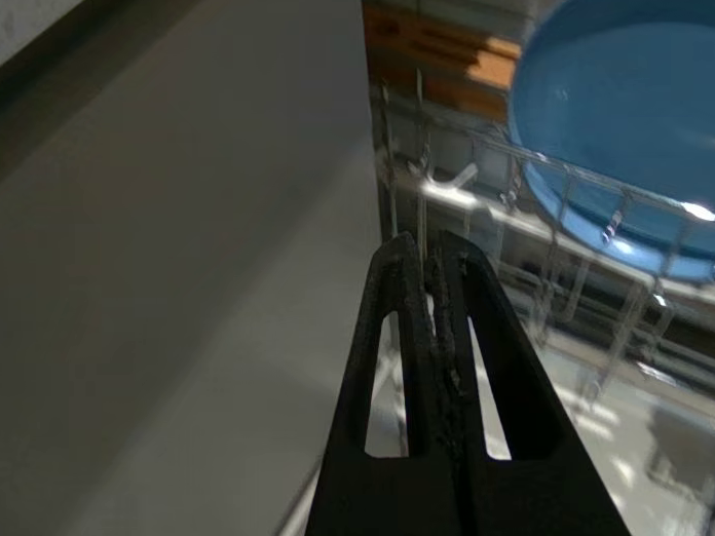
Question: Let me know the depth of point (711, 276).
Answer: 417 mm

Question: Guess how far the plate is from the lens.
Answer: 406 mm

